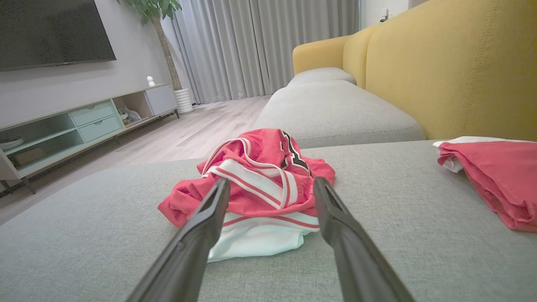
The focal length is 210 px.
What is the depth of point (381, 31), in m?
1.058
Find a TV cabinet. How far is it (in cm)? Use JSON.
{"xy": [75, 129], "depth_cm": 167.6}
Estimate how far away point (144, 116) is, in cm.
252.2
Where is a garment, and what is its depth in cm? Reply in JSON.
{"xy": [260, 184], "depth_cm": 20.4}
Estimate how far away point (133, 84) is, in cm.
258.5
